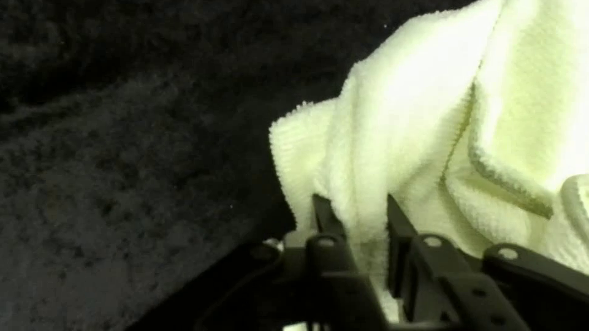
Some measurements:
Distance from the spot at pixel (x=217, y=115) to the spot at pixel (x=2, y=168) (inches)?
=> approx. 3.6 inches
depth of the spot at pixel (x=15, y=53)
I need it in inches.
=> approx. 6.8 inches
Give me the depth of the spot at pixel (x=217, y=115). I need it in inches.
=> approx. 7.3 inches
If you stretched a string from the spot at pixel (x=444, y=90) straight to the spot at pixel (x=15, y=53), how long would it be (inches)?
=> approx. 6.5 inches
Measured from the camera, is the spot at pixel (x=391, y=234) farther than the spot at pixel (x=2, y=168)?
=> no
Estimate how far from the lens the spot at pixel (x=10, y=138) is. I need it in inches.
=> approx. 7.0 inches
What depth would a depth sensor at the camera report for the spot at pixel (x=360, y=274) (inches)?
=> approx. 4.2 inches
